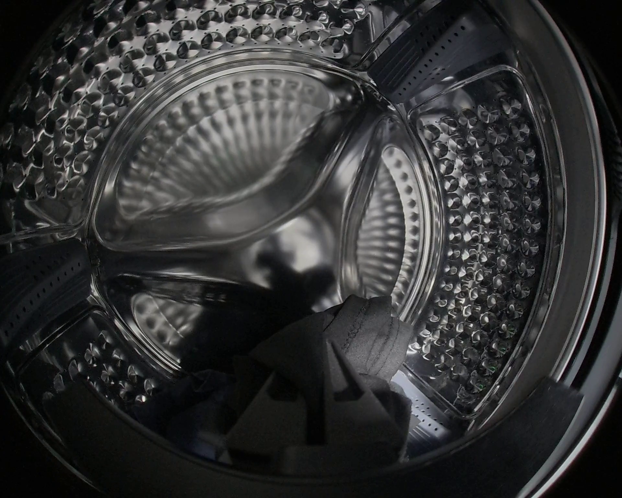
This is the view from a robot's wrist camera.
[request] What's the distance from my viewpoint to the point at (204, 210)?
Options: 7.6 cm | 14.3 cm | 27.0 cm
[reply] 14.3 cm
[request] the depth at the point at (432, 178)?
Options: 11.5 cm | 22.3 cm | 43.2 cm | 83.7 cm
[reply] 22.3 cm
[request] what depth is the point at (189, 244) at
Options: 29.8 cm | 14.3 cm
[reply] 14.3 cm
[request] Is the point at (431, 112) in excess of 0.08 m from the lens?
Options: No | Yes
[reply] Yes
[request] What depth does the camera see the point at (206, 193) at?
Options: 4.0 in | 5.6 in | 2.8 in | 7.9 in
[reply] 5.6 in
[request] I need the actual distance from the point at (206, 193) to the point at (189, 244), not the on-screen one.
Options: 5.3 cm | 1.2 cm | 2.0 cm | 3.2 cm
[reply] 5.3 cm
